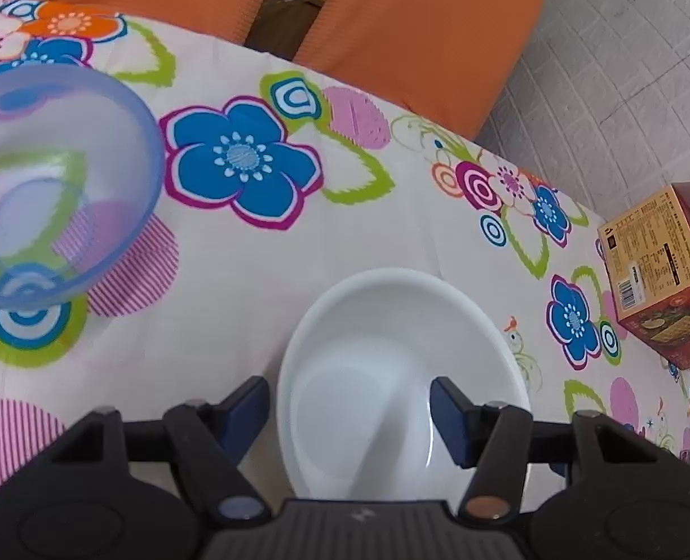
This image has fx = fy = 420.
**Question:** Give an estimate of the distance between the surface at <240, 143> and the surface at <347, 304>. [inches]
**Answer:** roughly 4.4 inches

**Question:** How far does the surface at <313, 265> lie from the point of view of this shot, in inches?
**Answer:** Its depth is about 8.0 inches.

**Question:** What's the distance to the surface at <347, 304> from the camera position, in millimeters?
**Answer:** I'd estimate 156 millimeters.

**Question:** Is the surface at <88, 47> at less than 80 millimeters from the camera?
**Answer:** no

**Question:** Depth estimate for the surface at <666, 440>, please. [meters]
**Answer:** About 0.335 meters from the camera.

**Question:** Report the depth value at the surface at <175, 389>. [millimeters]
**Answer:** Approximately 146 millimeters.

